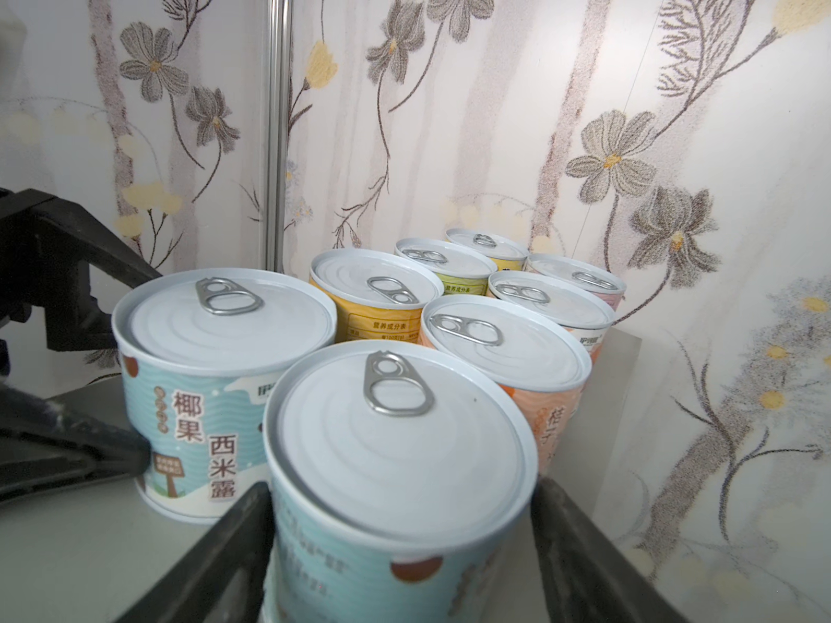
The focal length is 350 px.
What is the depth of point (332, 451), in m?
0.086
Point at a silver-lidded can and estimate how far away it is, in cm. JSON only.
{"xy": [460, 266], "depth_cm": 24.7}
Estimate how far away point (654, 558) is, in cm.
46.4
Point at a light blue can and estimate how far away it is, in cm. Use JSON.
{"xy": [401, 442], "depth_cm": 9.2}
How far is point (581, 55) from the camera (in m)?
0.414
